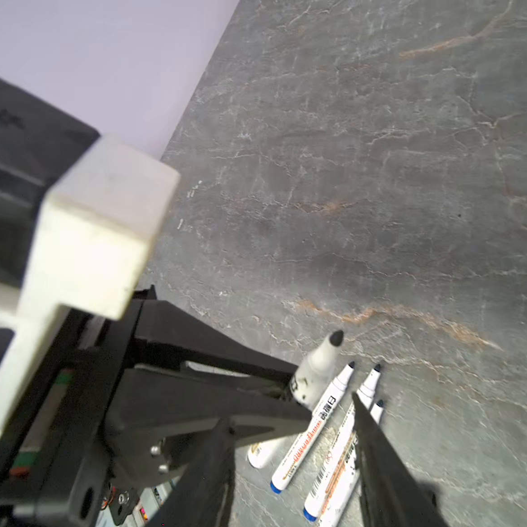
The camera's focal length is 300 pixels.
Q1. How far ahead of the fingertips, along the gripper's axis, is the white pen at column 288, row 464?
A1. 0.096 m in the pointing direction.

